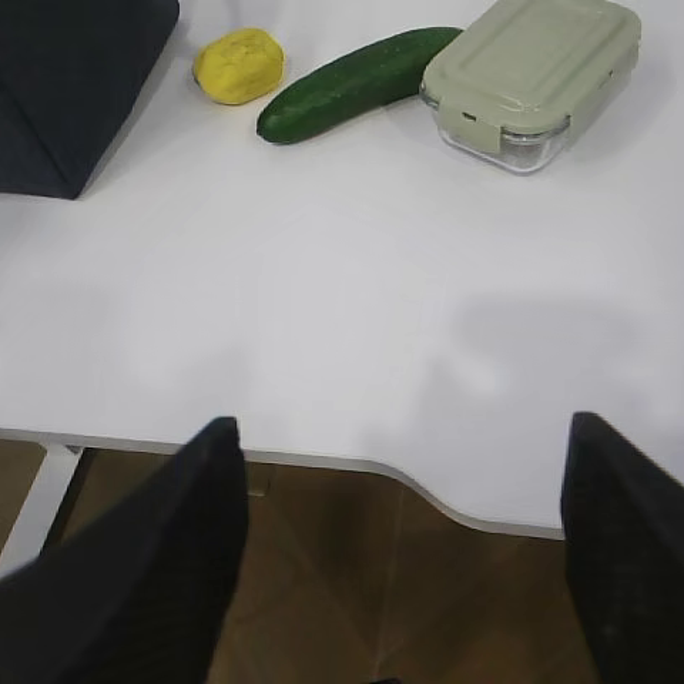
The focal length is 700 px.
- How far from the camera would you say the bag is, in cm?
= 44.9
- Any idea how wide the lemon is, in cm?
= 6.6
